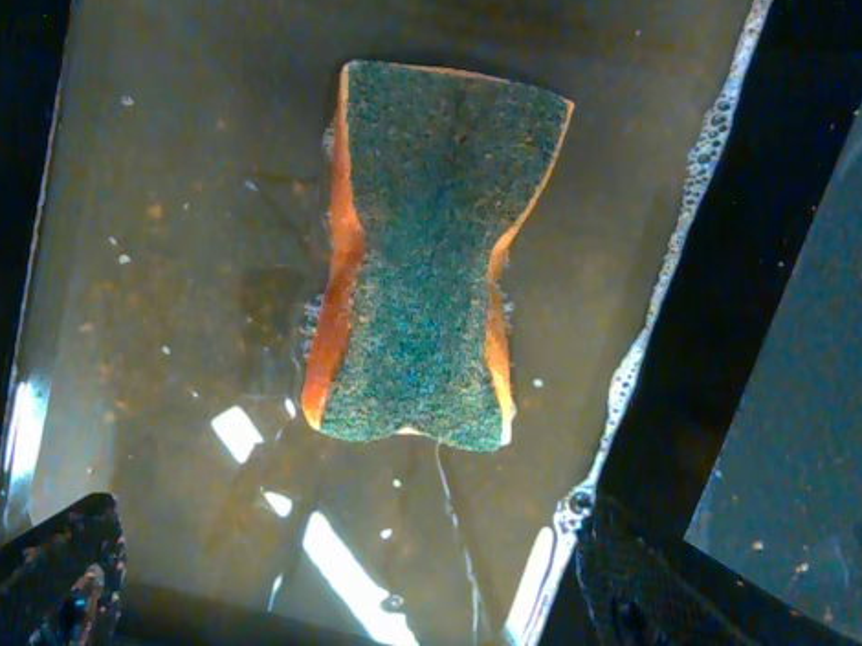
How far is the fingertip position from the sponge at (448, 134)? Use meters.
0.085
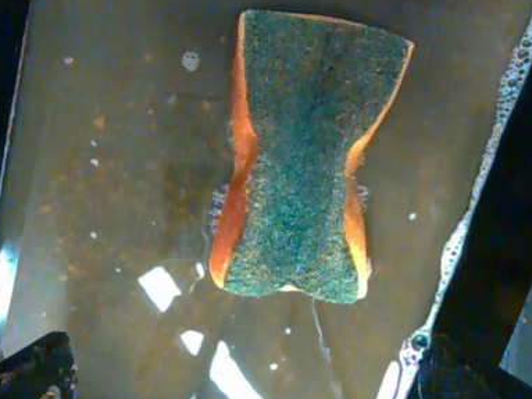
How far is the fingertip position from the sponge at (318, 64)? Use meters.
0.085
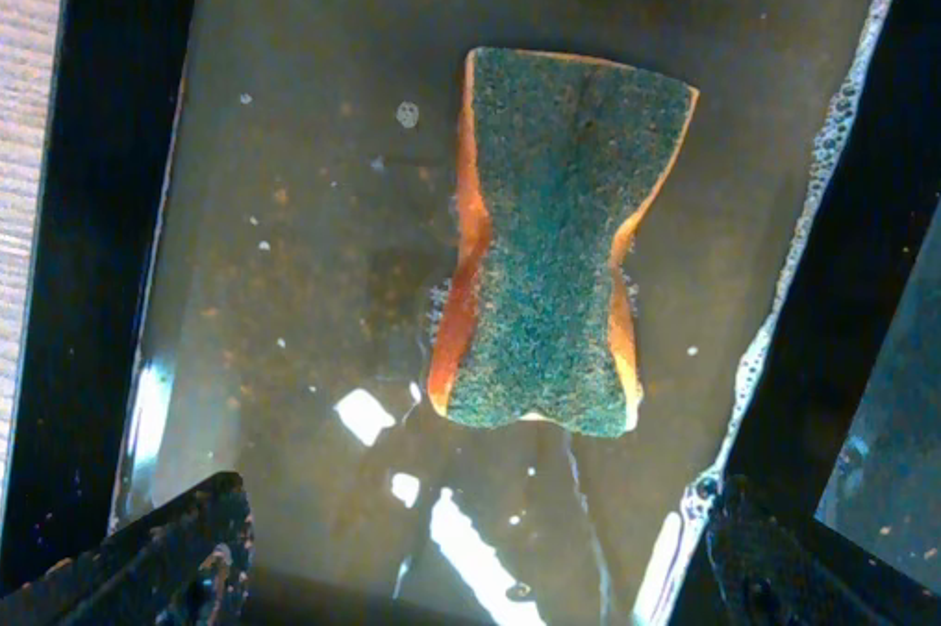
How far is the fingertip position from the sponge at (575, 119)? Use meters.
0.084
